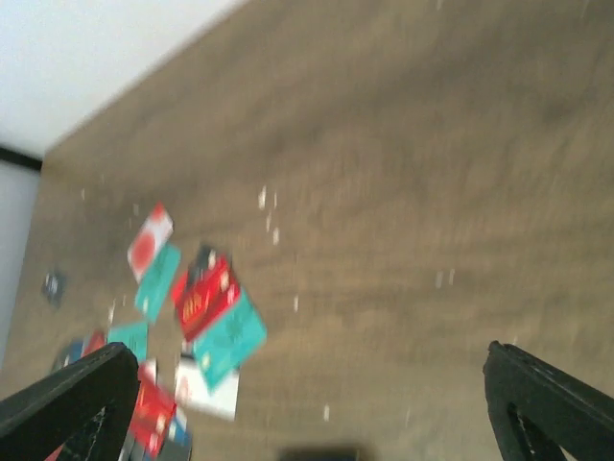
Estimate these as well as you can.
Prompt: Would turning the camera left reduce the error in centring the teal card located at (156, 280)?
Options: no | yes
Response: yes

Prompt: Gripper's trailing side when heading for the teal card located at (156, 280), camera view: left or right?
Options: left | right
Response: right

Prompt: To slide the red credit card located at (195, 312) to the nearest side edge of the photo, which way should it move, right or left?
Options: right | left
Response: left

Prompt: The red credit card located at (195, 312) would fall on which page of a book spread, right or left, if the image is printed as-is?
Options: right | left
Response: left

